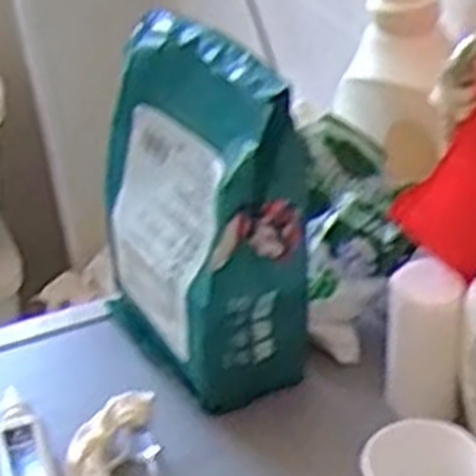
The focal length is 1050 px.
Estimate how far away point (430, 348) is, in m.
0.863
